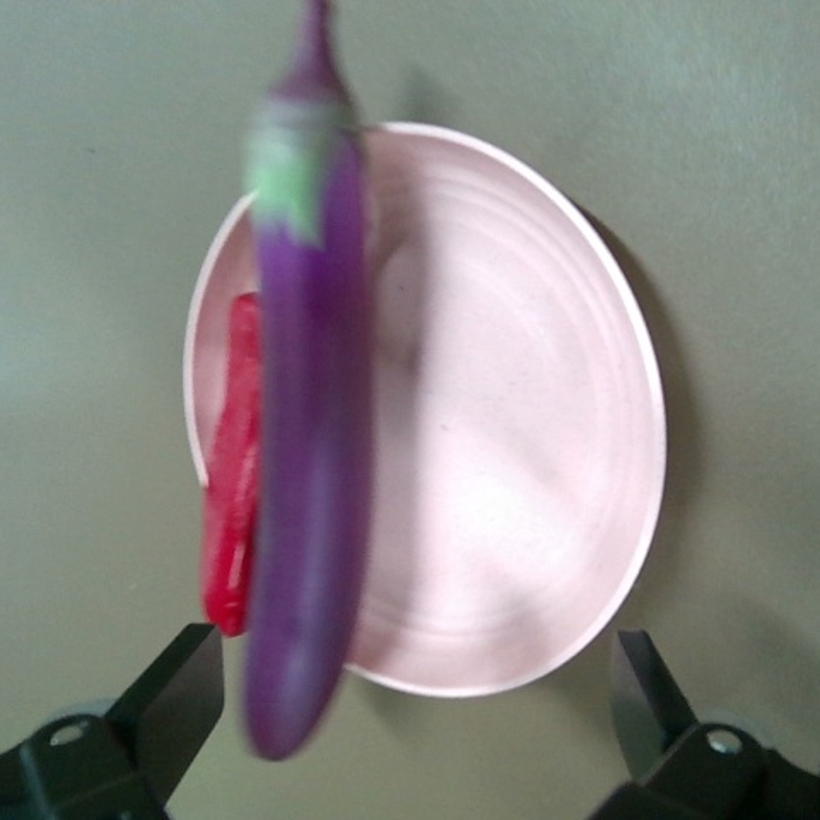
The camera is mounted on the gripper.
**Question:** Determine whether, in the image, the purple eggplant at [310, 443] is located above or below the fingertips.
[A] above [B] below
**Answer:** A

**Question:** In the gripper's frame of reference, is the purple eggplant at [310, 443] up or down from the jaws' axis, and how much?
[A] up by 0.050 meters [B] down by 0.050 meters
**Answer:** A

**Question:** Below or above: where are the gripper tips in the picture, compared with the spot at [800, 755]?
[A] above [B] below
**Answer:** A

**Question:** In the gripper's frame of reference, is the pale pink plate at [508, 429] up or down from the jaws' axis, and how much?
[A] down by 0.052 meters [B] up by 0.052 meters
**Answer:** B

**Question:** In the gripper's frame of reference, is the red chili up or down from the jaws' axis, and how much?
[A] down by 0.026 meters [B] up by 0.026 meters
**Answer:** B

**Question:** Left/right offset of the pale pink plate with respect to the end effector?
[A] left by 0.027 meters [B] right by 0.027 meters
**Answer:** B

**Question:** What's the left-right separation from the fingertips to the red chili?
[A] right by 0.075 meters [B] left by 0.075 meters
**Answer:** B

